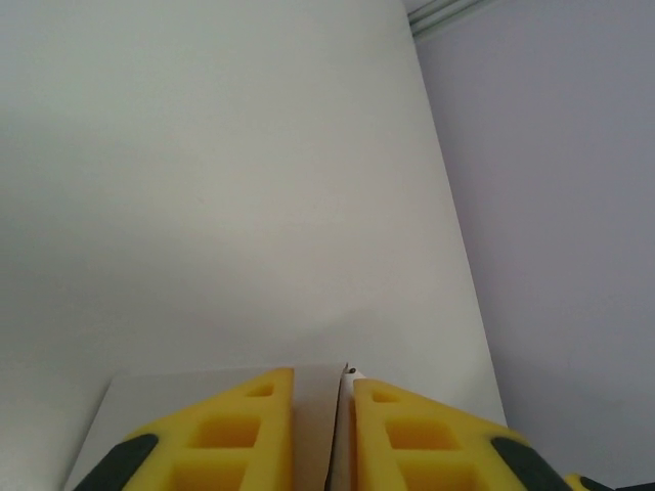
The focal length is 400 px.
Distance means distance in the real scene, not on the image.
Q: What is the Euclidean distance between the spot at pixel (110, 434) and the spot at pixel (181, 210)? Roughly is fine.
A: 10 centimeters
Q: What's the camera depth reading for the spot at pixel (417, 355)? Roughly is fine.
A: 39 centimeters
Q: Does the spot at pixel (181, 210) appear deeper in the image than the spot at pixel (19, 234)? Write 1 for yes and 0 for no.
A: 1
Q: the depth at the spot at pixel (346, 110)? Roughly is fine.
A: 37 centimeters
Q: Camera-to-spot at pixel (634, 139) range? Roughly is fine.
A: 55 centimeters
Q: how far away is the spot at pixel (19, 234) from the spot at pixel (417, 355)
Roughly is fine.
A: 34 centimeters
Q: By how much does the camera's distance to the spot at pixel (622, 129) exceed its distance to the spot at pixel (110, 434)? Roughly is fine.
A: 43 centimeters
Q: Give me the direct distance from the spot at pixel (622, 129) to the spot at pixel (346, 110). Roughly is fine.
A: 44 centimeters
